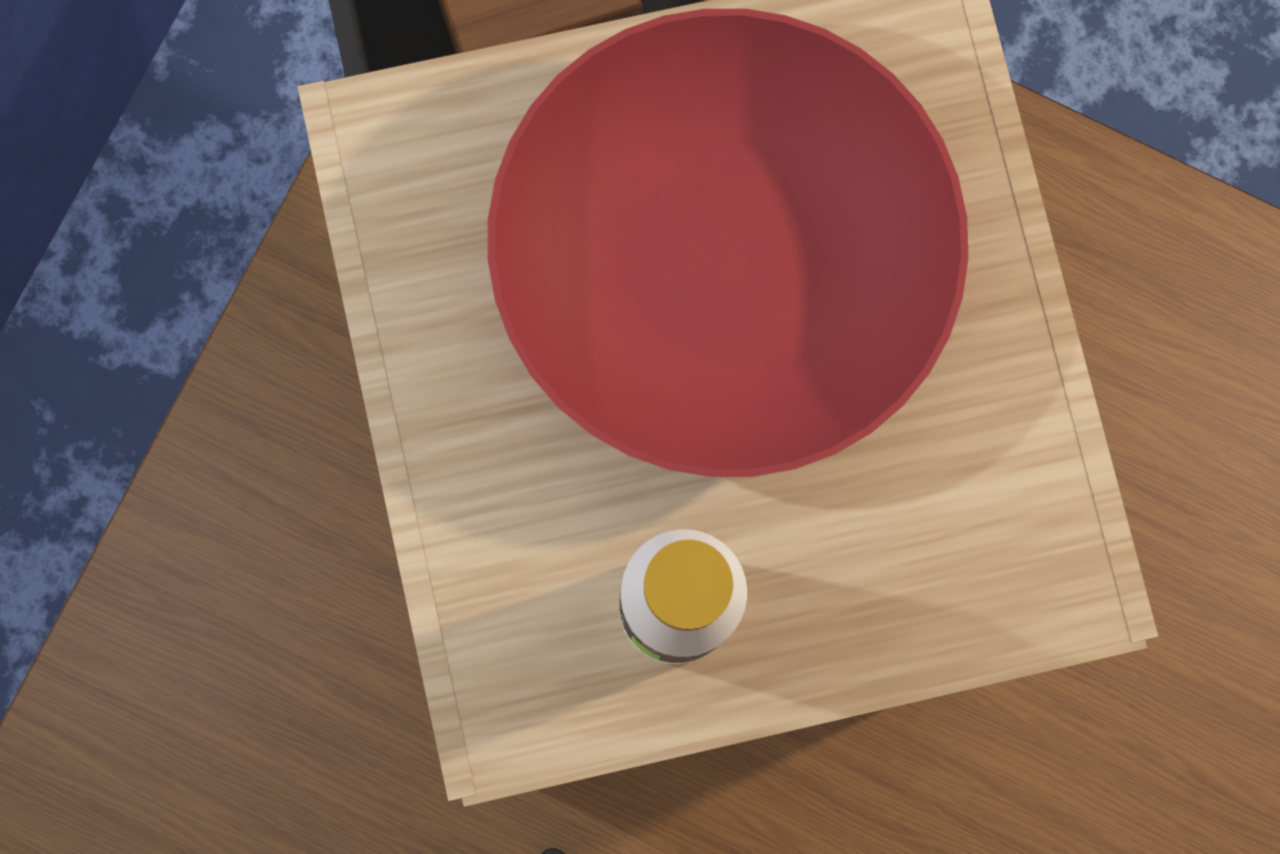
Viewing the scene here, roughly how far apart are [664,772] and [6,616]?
2.844 ft

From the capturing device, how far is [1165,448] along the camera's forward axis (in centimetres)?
132.0

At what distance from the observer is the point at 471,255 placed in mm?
818

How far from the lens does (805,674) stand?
794 mm

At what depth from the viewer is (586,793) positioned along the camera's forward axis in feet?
4.20

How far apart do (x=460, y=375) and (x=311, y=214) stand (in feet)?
1.83

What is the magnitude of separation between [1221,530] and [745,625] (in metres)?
0.62

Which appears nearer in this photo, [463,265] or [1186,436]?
[463,265]

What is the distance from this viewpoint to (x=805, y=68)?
2.641ft

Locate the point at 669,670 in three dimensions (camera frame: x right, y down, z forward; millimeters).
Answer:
(12, 96, 794)

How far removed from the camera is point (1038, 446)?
0.81m

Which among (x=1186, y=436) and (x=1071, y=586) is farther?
(x=1186, y=436)

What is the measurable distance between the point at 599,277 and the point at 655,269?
0.90 inches

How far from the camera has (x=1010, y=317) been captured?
0.82 meters

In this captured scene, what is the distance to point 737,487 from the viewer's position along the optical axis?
80.5cm

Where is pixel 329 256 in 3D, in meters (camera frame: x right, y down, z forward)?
(-0.205, -0.112, 1.330)

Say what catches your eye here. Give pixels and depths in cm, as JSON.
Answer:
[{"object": "bottle", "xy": [681, 596], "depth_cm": 67.4}]

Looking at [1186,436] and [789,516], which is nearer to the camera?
[789,516]
